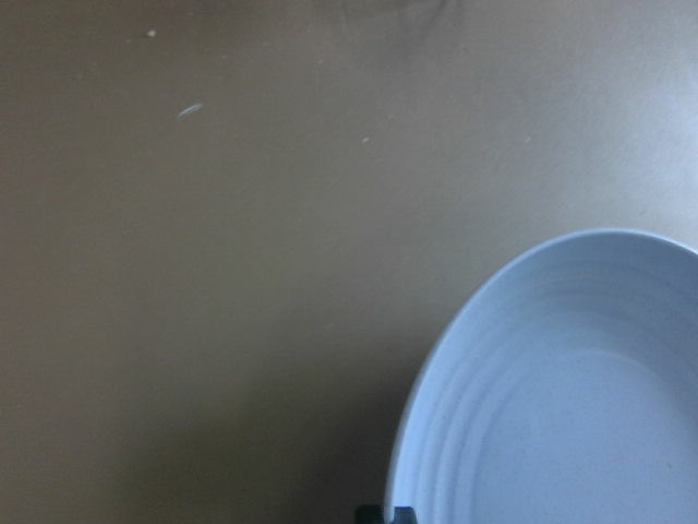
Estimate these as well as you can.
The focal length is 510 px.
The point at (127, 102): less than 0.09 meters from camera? no
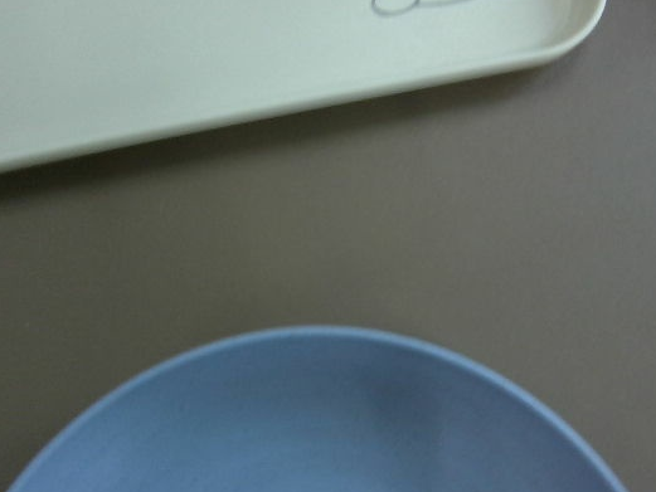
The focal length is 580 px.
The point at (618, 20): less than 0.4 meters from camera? yes
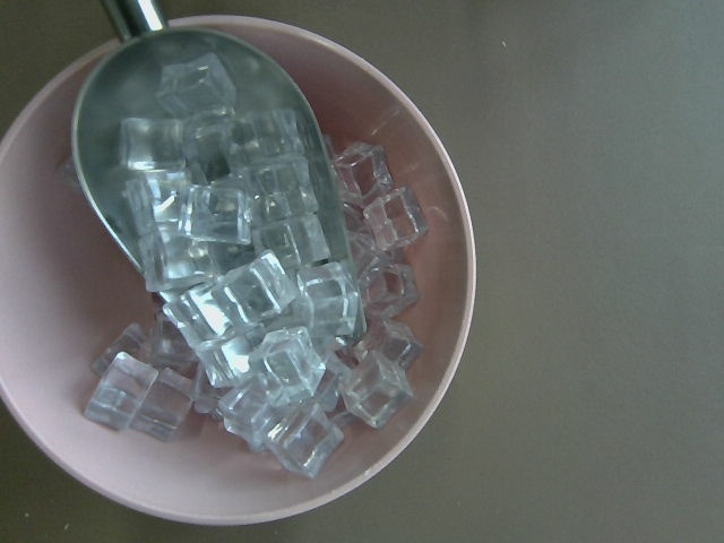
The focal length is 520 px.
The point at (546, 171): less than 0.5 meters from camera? yes
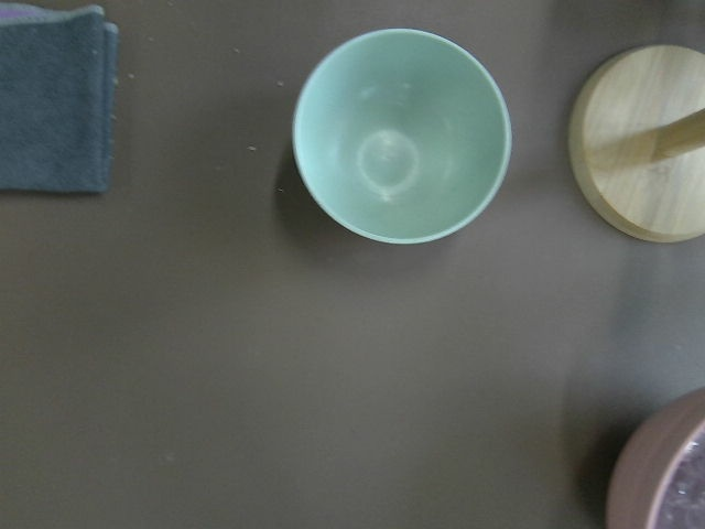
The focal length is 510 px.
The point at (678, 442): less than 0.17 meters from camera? no
